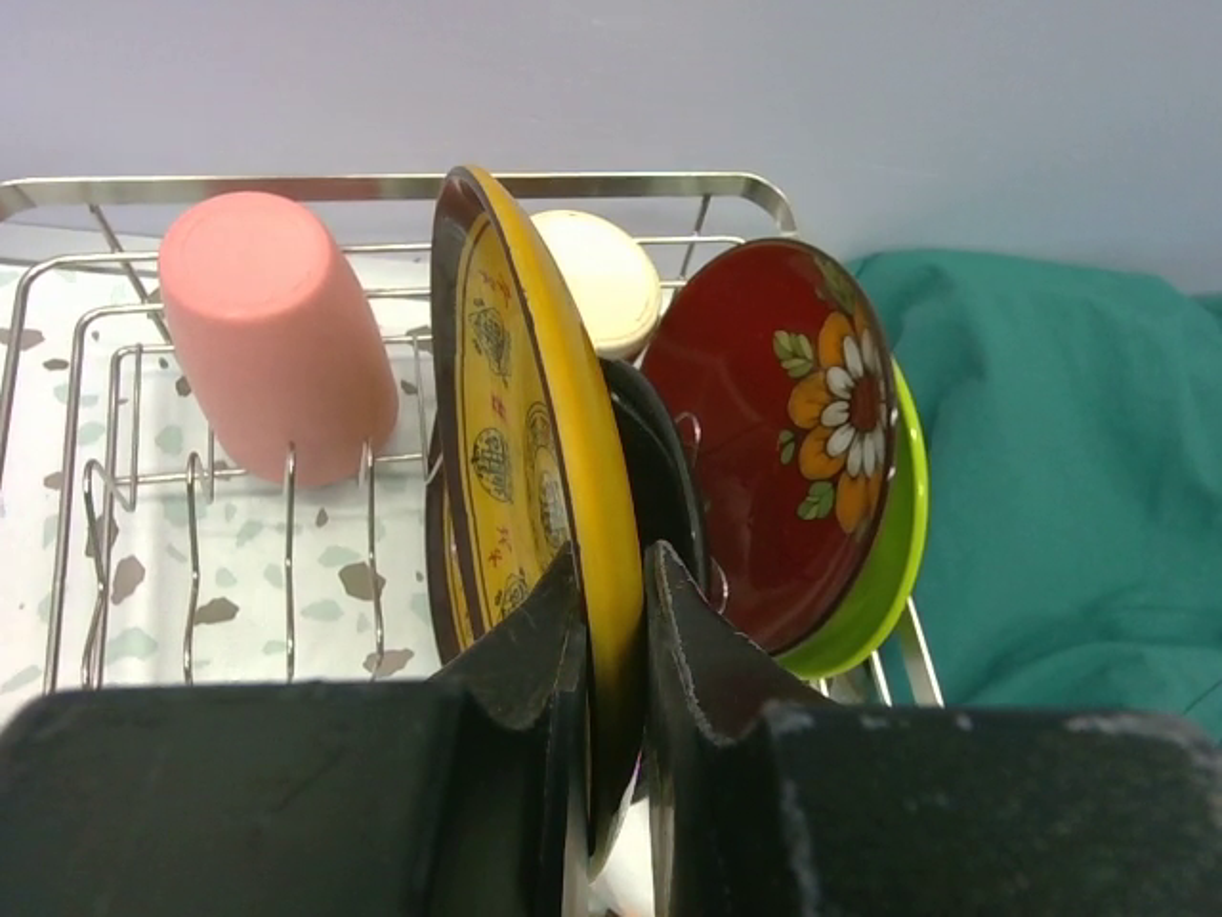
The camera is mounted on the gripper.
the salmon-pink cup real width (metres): 0.07
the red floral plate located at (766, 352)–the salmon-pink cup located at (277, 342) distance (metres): 0.17
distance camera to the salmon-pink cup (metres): 0.24
